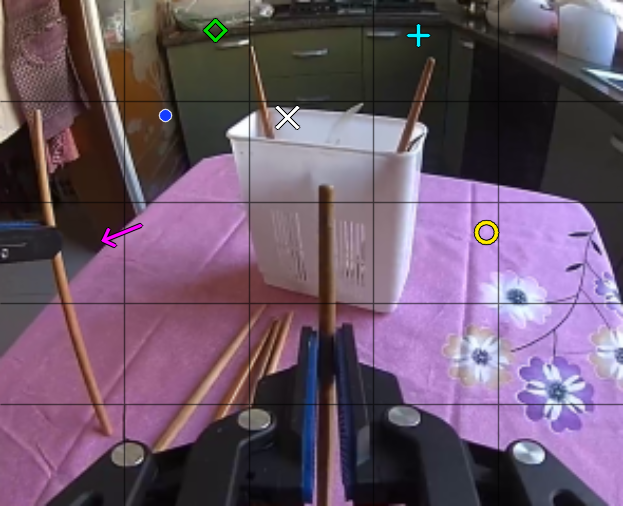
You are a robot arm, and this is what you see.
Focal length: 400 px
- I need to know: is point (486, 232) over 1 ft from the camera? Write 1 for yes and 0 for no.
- 1
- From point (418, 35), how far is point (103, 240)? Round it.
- about 5 ft
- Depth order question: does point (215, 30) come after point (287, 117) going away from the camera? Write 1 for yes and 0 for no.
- 1
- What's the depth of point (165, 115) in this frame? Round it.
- about 6 ft
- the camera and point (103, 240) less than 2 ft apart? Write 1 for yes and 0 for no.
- 0
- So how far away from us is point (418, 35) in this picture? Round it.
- about 5 ft
